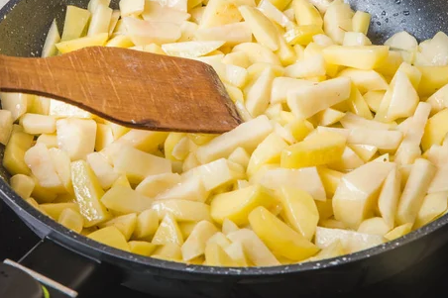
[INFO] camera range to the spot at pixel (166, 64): 20.0 inches
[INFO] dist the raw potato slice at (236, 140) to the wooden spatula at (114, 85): 2.7 inches
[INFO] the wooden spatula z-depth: 18.7 inches
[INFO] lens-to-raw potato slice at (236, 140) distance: 19.6 inches
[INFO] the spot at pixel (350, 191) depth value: 18.1 inches
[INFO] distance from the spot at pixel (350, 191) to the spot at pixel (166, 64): 4.7 inches
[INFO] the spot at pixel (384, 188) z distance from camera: 18.1 inches
